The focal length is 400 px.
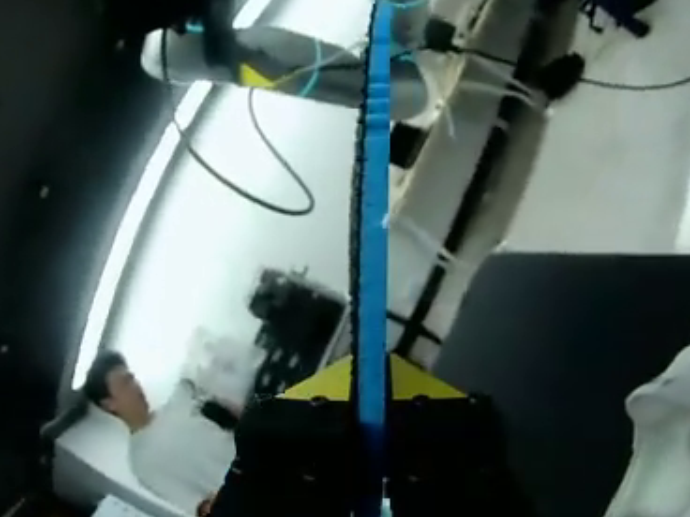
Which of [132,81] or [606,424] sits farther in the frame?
[132,81]

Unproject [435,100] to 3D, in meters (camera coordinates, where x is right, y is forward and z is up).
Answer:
(0.710, 2.875, 1.237)

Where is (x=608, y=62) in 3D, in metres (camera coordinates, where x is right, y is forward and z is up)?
(1.713, 1.922, 1.231)

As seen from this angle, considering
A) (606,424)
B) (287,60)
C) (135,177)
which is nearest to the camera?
(606,424)

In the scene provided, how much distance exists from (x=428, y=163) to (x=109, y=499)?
4061mm

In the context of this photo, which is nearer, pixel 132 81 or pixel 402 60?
pixel 402 60

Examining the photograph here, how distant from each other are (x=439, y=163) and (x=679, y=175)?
224.9 cm

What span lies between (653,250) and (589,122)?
1.16 metres

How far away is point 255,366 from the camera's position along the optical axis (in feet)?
9.71

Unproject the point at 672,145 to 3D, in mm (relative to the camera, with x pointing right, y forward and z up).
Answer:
(1424, 1238, 448)

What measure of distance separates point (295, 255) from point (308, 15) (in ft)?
7.07

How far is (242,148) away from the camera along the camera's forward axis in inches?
122.38

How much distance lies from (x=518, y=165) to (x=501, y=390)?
260.3 centimetres

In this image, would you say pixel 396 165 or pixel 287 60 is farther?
pixel 396 165

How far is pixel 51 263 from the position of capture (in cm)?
275.7

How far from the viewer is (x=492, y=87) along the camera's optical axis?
2954 millimetres

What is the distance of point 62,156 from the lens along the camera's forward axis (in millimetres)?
2421

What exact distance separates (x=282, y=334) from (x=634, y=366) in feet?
8.71

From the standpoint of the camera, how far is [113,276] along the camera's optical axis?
2.77 metres

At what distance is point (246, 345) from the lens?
2978 millimetres

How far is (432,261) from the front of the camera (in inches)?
128.01

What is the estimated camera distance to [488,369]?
0.68m

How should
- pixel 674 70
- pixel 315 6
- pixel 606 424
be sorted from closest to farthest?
1. pixel 606 424
2. pixel 674 70
3. pixel 315 6
